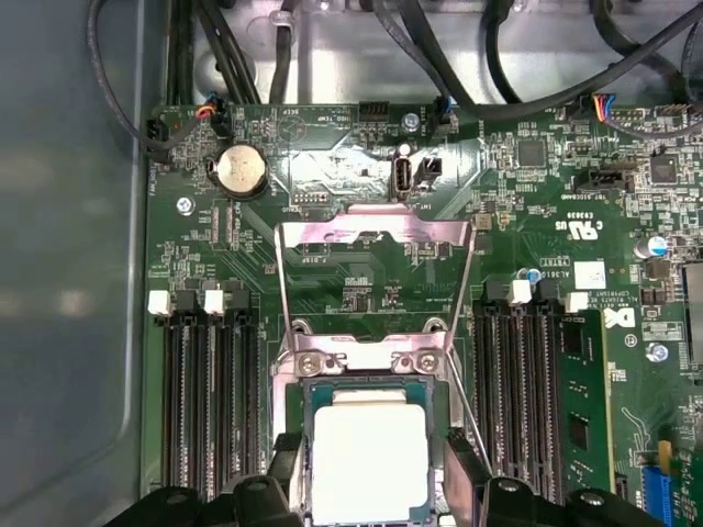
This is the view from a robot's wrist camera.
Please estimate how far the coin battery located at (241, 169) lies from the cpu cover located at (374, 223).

5.8 centimeters

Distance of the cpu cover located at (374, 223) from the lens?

18.1 centimeters

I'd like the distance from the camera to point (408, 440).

16.6 centimeters

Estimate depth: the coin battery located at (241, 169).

17.6 centimeters

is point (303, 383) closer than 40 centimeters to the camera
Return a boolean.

True

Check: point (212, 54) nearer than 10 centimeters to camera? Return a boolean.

False

